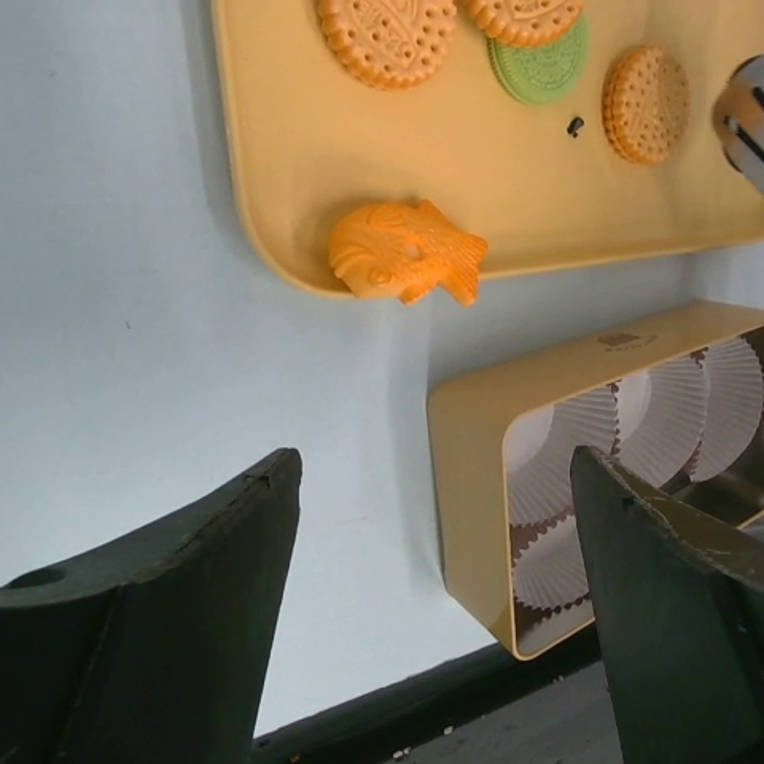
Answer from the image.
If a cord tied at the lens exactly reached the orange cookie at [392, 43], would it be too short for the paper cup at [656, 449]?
Yes
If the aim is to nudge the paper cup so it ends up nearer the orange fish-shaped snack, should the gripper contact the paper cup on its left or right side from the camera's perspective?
Right
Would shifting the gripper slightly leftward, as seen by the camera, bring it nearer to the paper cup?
No
